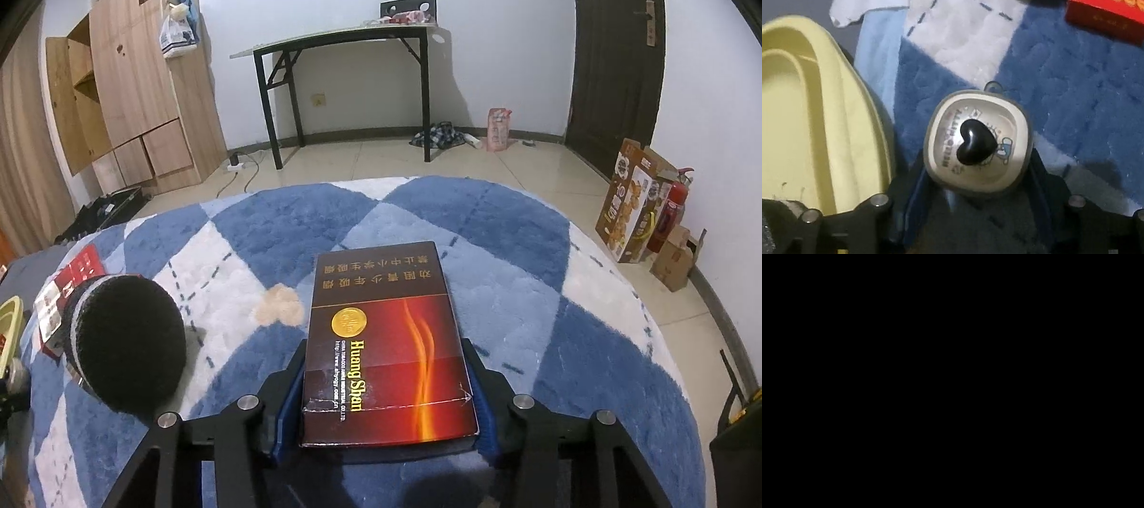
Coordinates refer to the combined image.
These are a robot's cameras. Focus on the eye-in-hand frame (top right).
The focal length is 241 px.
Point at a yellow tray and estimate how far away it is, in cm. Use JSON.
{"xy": [822, 87], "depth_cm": 10.5}
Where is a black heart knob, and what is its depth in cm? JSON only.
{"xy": [977, 146], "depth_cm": 8.8}
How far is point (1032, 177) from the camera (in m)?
0.094
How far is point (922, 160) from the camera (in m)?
0.102
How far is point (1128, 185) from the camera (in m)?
0.104
